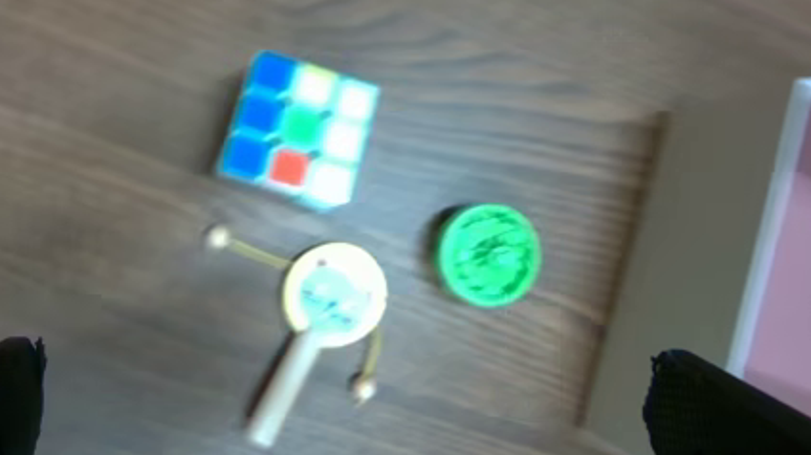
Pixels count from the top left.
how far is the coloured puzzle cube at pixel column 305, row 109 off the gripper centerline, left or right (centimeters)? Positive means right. -1.9
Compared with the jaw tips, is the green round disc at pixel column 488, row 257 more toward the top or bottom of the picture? top
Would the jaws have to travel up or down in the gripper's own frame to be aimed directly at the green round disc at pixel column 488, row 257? down
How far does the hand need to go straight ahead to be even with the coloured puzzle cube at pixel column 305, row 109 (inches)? 7.1
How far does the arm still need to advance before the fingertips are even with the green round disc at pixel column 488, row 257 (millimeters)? 189
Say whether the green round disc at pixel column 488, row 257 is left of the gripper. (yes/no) no
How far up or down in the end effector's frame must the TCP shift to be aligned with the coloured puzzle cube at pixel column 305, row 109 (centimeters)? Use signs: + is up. -3.1
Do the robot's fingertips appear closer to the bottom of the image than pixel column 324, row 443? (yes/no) no
